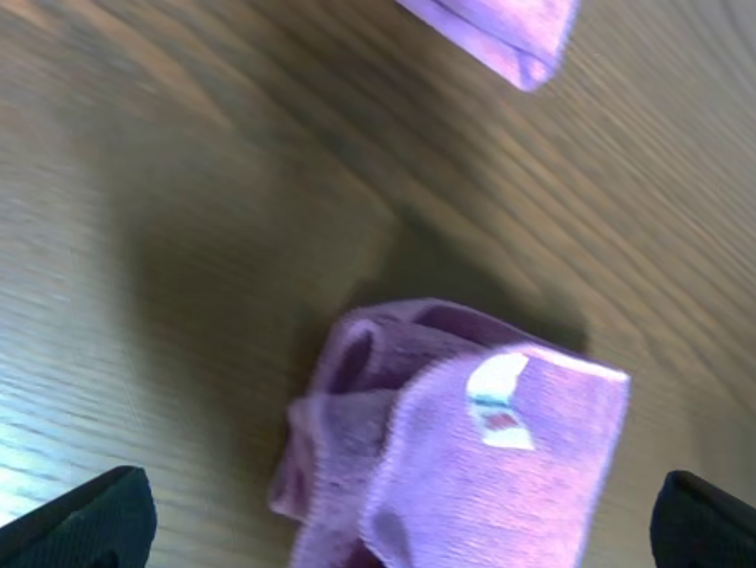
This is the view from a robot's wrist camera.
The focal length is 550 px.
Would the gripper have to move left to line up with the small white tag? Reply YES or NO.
NO
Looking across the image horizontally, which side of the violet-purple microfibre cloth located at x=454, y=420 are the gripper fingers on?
left
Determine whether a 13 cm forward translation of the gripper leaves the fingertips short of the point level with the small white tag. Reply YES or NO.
NO
